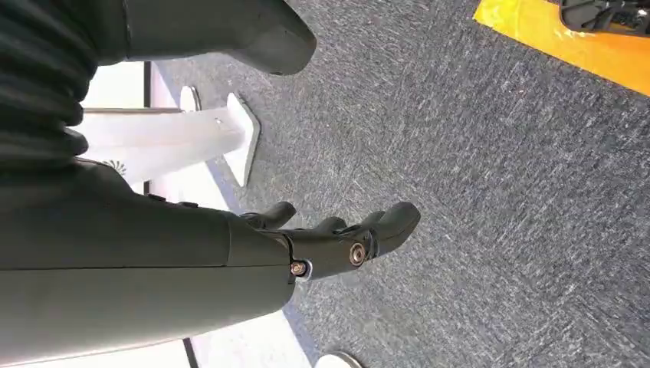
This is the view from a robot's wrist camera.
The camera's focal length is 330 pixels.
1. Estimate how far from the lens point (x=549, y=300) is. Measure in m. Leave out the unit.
0.554
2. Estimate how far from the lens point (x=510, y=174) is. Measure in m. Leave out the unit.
0.580
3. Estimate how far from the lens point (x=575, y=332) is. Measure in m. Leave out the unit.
0.529
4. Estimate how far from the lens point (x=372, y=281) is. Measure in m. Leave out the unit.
0.899
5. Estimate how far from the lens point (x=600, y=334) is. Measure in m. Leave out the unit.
0.502
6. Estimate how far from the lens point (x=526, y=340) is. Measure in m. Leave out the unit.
0.590
